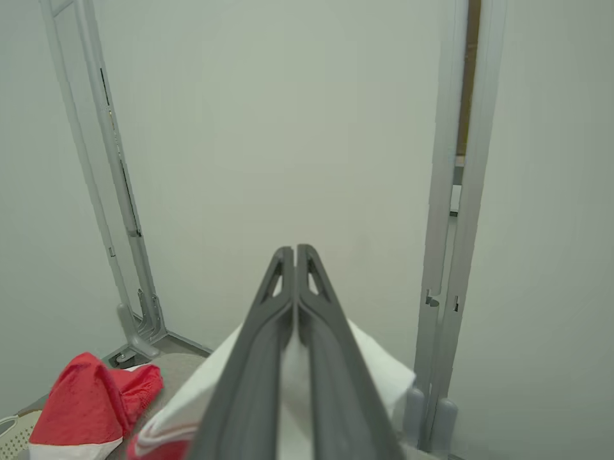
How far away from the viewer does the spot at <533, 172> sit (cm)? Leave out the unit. 40.6
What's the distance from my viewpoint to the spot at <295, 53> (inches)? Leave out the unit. 19.3
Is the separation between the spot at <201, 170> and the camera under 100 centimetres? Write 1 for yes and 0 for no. 1
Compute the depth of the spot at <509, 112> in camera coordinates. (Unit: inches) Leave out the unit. 15.7
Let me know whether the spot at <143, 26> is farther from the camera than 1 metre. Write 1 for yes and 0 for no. 0
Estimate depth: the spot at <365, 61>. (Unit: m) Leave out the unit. 0.448
